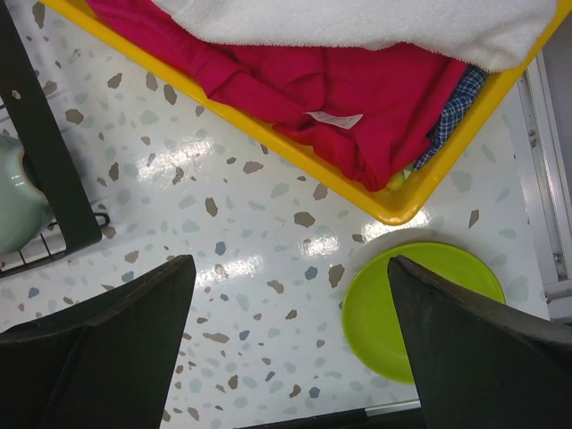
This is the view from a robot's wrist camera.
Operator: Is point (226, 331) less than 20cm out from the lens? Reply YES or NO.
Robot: NO
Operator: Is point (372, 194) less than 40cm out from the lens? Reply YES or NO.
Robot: YES
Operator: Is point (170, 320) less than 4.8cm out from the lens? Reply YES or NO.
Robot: NO
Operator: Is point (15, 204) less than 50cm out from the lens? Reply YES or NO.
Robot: YES
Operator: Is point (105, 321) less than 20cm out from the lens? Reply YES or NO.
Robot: YES
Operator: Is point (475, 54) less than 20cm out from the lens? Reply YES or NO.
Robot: NO
